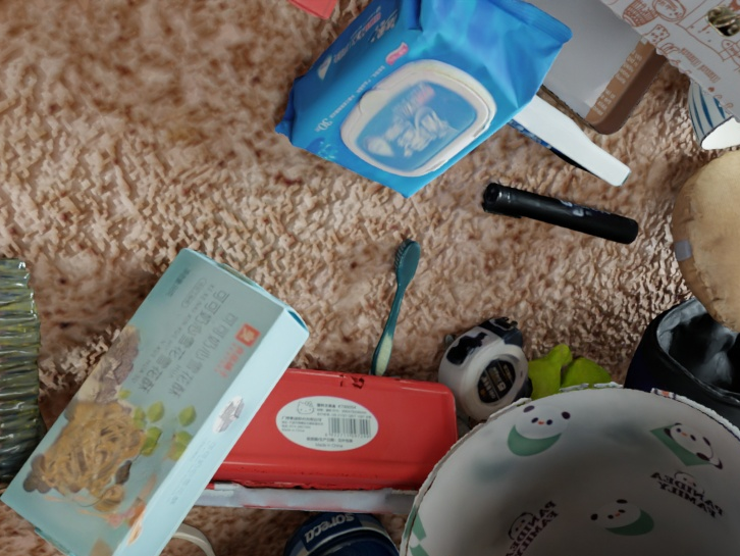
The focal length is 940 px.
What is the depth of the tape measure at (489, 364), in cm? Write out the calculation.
Edge pixels: (438, 381), (522, 335)
True size ≈ 7.0 cm
Size in pixels = √((522 - 438)² + (381 - 335)²) = 96 px
Distance from the camera = focal length · true size / size in pixels = 940 · 7.0 / 96 = 68.5 cm
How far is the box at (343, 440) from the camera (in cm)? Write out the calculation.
Edge pixels: (196, 503), (451, 394)
True size ≈ 18.8 cm
Size in pixels = √((451 - 196)² + (503 - 394)²) = 277 px
Distance from the camera = focal length · true size / size in pixels = 940 · 18.8 / 277 = 63.8 cm
